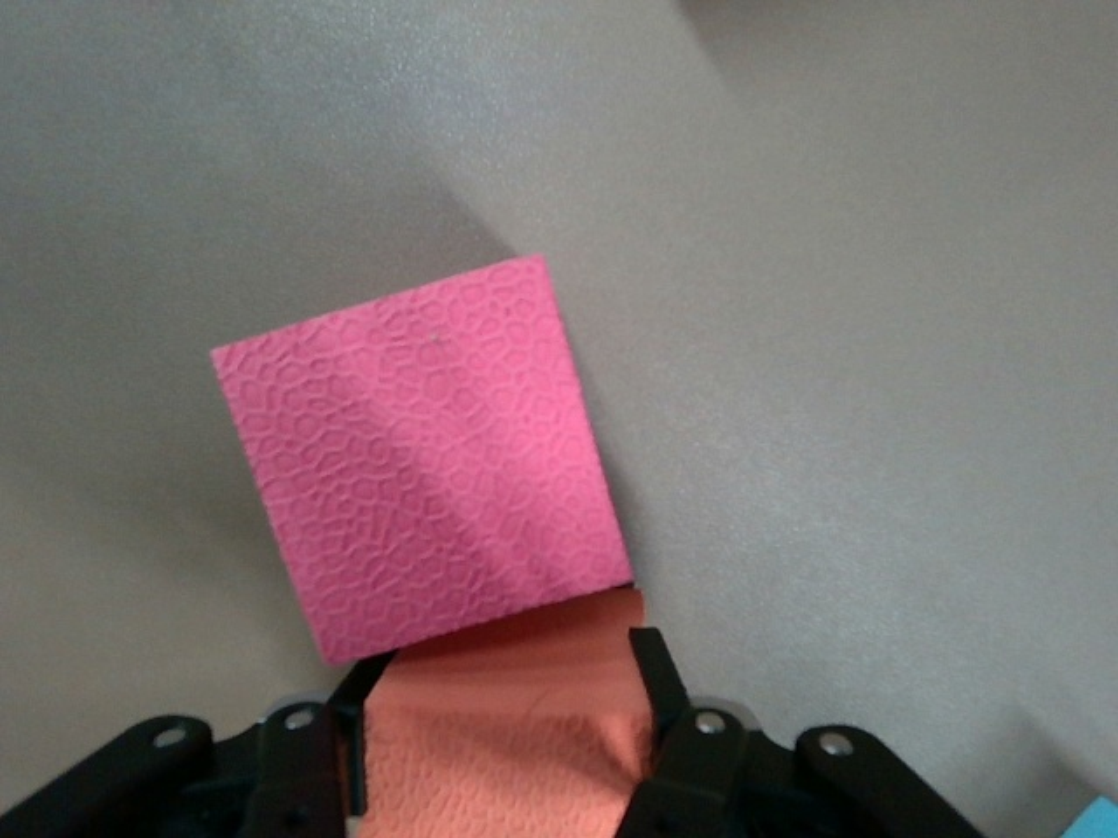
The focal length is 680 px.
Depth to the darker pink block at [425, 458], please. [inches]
4.6
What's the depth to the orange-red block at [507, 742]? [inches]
4.6
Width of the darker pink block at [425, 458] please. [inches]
2.3
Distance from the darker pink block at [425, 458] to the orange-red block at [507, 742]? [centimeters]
5.1
